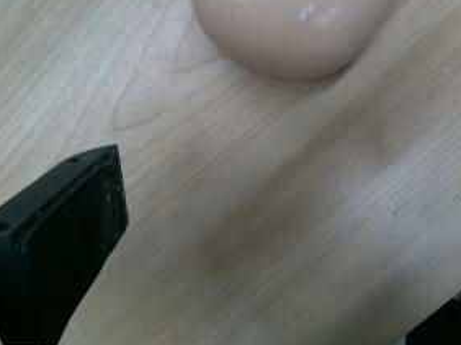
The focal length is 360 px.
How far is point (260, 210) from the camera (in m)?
0.125
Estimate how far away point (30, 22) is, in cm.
11.3
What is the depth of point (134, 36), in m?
0.114
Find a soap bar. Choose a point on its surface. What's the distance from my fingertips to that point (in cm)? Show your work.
Where the fingertips would meet: pixel (295, 158), depth ≈ 11.2 cm
Soap bar: pixel (293, 12), depth ≈ 8.9 cm
Ahead = object depth - fingertip depth = 8.9 - 11.2 = -2.3 cm
Right of the fingertips ≈ -0.2 cm
Down from the fingertips ≈ -3.7 cm
Total distance = √(ahead² + right² + down²) = √((-2.3)² + (-0.2)² + (-3.7)²) = 4.4 cm
